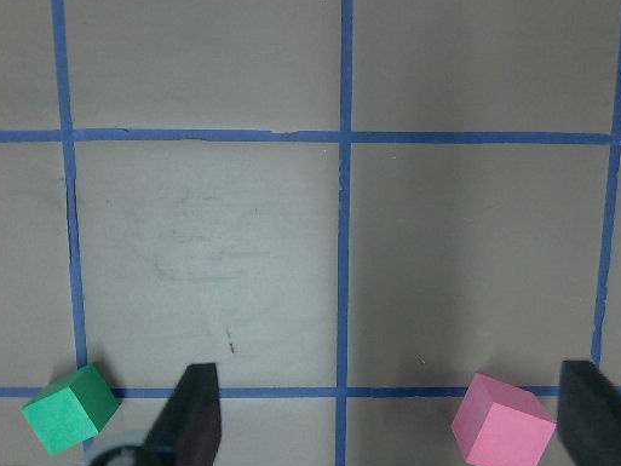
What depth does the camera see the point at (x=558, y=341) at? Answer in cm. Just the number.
51.3
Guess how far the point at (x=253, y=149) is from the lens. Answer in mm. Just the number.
495
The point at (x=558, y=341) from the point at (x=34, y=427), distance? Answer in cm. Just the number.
46.7
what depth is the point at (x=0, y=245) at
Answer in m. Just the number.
0.517
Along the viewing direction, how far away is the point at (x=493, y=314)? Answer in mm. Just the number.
511
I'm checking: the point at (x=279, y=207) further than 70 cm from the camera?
nope
